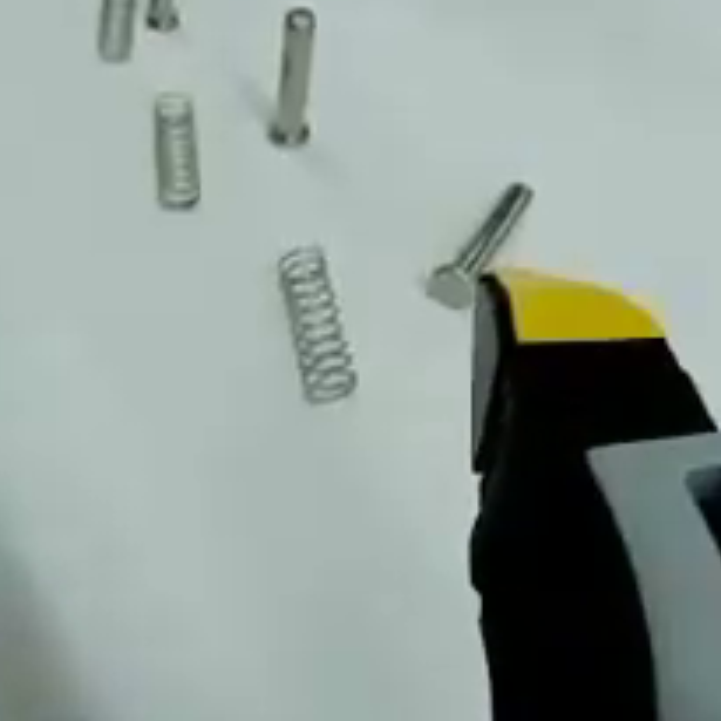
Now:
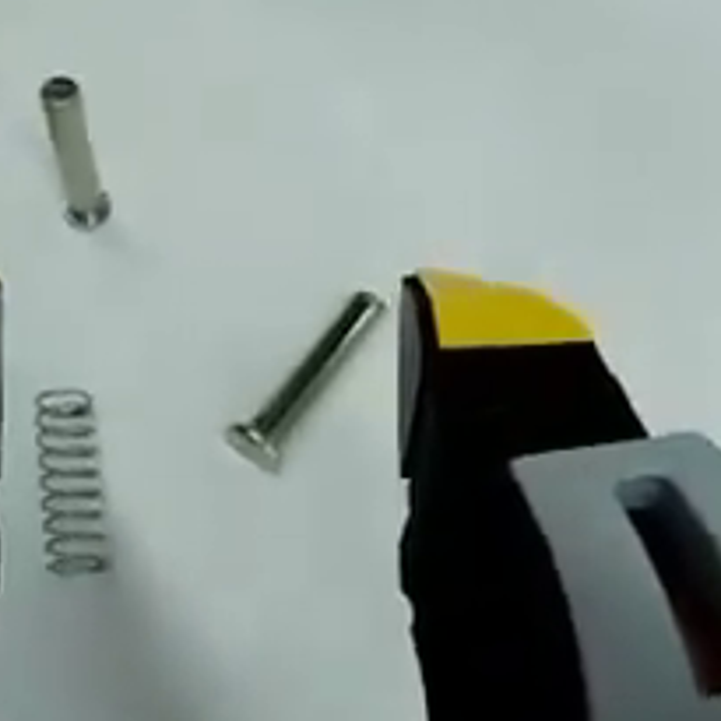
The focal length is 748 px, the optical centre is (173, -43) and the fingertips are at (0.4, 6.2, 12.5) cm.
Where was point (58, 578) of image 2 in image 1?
[306, 408]
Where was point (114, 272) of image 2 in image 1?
[314, 180]
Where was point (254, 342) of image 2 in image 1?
[432, 226]
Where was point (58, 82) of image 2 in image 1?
[299, 12]
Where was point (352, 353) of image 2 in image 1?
[517, 222]
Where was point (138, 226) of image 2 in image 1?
[329, 146]
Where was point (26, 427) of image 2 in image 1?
[267, 289]
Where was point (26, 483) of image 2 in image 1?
[274, 331]
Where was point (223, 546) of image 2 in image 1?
[420, 380]
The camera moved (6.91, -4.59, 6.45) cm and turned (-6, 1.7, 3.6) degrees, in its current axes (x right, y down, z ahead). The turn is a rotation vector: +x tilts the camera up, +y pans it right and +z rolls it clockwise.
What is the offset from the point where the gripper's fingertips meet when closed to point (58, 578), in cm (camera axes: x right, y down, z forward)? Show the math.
Same point in image 1: (306, 408)
Lens distortion: too large to triangulate
Depth ≈ 13.6 cm
Right of the camera ≈ -2.9 cm
Down from the camera ≈ 15.5 cm
Offset = (right, down, depth) - fingertips = (-2.9, 15.5, 13.6) - (0.4, 6.2, 12.5) = (-3.3, 9.3, 1.1) cm
Would closing now pinch that exact spot? no
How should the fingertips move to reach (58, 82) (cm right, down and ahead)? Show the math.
Same point in image 1: (299, 12)
Lens distortion: small
Corrected for the turn = (299, 12) rotated by (6, -1.7, -3.6) degrees = (277, -74)
Disparity in x = 277 - 58 = 219 px
Pixels from centre = 277 - 173 = 104 px
Depth = (focal length · move right - pixels from centre · move ahead) / disparity = (748 · 6.91 - 104 · 6.45) / 219 = (5168.68 - 670.8) / 219 = 4497.88 / 219 = 20.5 cm
Right of the camera = (x - centre x) · depth / focal length = (58 - 173) · 20.5 / 748 = -3.2 cm
Down from the camera = (y - centre y) · depth / focal length = (82 - (-43)) · 20.5 / 748 = 3.4 cm
Offset = (right, down, depth) - fingertips = (-3.2, 3.4, 20.5) - (0.4, 6.2, 12.5) = (-3.6, -2.8, 8.0) cm
Would closing now pinch that exact spot? no
